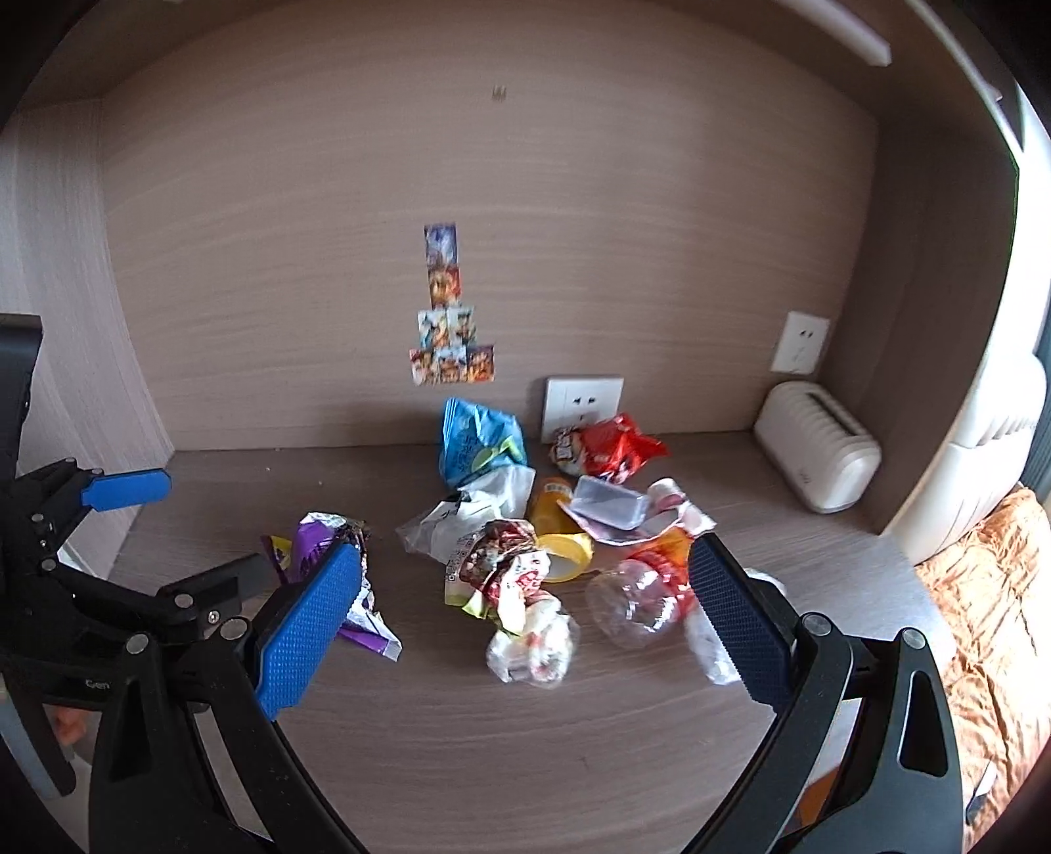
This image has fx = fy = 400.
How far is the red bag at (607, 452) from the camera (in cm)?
40.8
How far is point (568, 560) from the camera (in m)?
0.32
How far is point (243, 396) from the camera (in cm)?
37.9
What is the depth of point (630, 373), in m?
0.43
